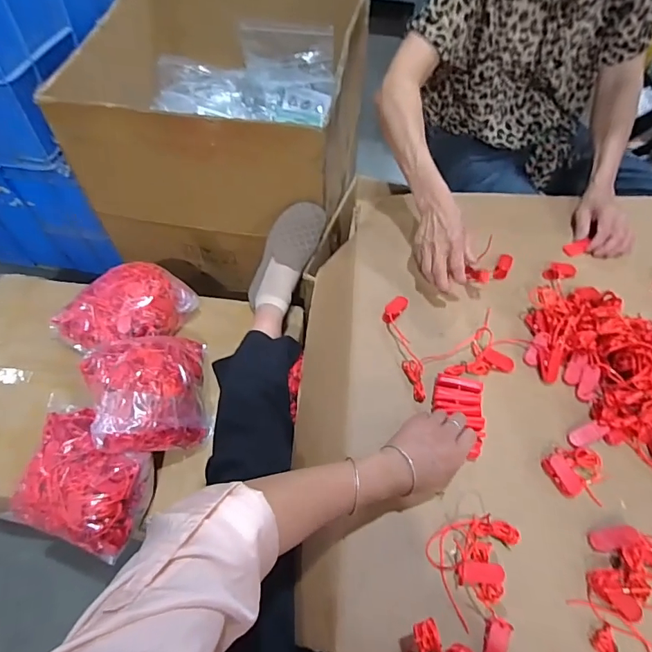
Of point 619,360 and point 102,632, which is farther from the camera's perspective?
point 619,360

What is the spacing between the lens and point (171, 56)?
3.854 feet

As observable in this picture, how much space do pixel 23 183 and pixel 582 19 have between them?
112.6 centimetres

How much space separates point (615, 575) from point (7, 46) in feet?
3.802

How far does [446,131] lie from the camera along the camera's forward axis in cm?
93.3

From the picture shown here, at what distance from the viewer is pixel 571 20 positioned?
0.768 meters

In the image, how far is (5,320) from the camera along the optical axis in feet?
2.993

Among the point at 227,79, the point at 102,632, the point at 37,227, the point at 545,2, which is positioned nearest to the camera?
the point at 102,632

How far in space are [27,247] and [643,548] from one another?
4.777ft

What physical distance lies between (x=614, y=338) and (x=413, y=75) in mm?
472

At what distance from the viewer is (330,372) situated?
677mm

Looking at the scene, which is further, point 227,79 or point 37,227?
point 227,79

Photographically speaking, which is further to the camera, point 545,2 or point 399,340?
point 545,2

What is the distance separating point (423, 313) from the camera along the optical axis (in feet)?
2.304

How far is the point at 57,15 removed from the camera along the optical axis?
2.758ft

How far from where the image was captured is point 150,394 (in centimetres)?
67.0

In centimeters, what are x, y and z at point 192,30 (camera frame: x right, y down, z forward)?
(-33.2, -72.7, 114.5)

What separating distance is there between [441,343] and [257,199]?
1.624 feet

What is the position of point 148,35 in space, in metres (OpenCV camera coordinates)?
(-0.424, -0.689, 1.101)

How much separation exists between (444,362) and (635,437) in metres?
0.254

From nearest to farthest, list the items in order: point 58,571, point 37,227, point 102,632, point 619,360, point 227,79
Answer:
point 102,632 → point 619,360 → point 58,571 → point 37,227 → point 227,79

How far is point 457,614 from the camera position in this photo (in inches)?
19.45

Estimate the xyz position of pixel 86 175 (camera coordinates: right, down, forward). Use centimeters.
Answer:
(-47.7, -29.9, 90.1)
